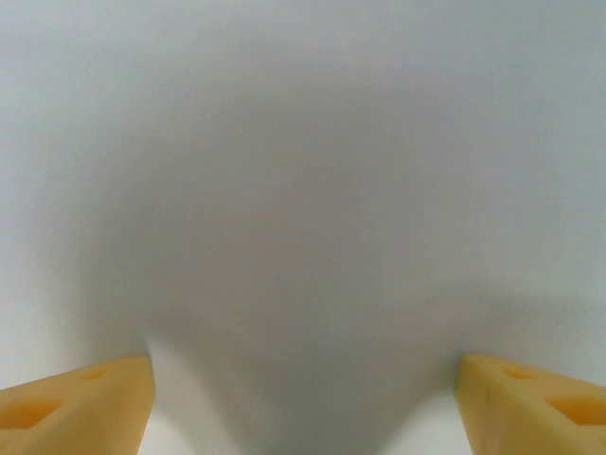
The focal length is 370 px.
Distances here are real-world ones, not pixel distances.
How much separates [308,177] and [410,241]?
2.7 cm

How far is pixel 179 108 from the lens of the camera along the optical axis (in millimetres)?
75

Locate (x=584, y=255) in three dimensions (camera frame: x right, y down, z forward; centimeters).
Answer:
(6.3, 0.5, 8.3)

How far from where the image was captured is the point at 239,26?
71 millimetres

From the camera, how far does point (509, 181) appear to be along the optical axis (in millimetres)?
79

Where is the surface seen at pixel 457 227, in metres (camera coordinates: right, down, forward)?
(0.034, -0.001, 0.081)

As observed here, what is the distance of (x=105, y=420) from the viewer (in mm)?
73

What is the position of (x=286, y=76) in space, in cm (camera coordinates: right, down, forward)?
(-0.3, -3.1, 7.3)

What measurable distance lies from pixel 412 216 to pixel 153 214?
0.056 meters

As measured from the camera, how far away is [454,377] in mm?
91

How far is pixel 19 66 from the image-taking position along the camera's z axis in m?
0.072

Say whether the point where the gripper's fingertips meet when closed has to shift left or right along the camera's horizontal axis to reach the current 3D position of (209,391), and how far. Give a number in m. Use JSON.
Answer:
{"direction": "left", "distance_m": 0.024}

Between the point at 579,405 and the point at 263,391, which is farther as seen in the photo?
the point at 263,391

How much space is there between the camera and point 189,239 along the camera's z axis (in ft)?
0.269

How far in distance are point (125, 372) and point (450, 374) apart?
7.6 centimetres

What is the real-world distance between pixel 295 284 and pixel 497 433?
5.1cm

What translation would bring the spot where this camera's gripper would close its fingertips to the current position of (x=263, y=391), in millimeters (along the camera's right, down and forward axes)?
(-11, 5, -1)

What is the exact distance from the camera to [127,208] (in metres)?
0.080

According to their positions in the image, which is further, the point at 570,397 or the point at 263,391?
the point at 263,391

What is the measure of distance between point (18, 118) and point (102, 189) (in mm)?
21

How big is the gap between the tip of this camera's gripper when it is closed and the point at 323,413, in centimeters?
1.2

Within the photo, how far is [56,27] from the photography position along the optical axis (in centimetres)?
7.1
